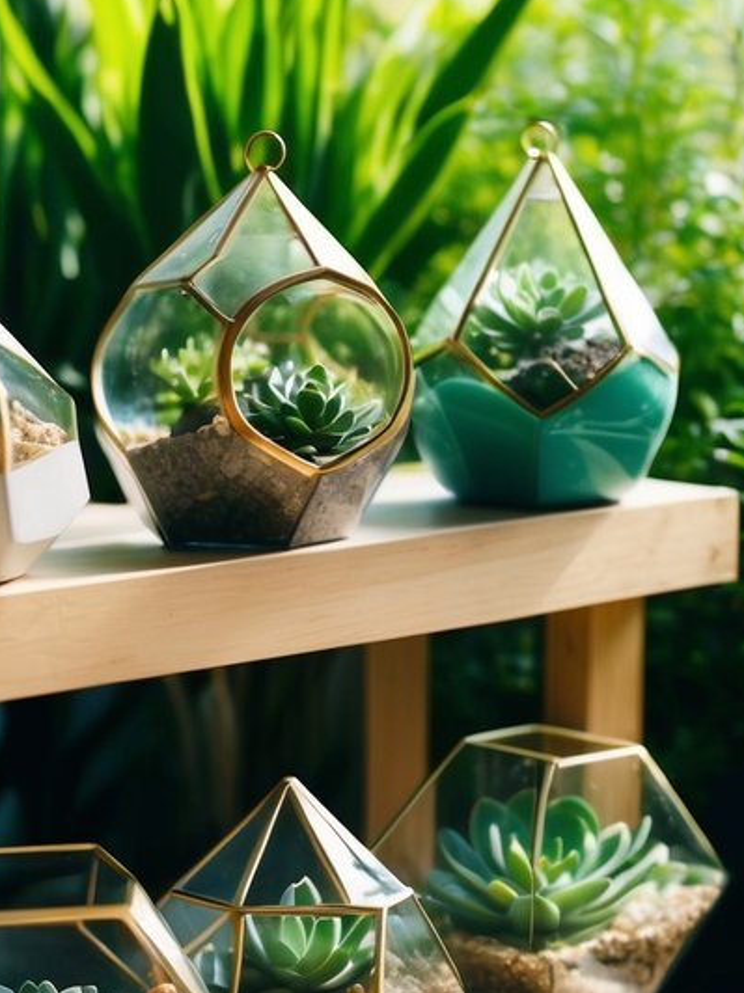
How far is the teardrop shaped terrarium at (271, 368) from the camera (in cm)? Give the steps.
Edge pixels: (263, 130), (263, 551)
Physical size ≈ 26.7 cm
Size in pixels = 551 - 130 = 421 px
Focal length ≈ 2510 px
Distance = focal length × physical size / size in pixels = 2510 × 26.7 / 421 = 159.2 cm
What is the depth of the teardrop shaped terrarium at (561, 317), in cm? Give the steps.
Edge pixels: (545, 123), (545, 511)
Physical size ≈ 26.8 cm
Size in pixels = 511 - 123 = 388 px
Distance = focal length × physical size / size in pixels = 2510 × 26.8 / 388 = 173.4 cm
